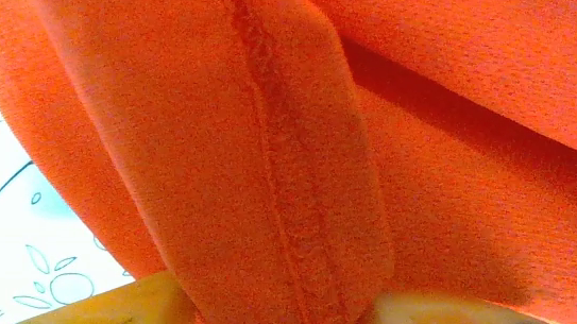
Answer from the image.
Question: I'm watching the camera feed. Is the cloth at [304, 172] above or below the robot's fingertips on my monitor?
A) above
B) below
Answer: A)

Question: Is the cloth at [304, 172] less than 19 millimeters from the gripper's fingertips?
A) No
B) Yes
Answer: A)

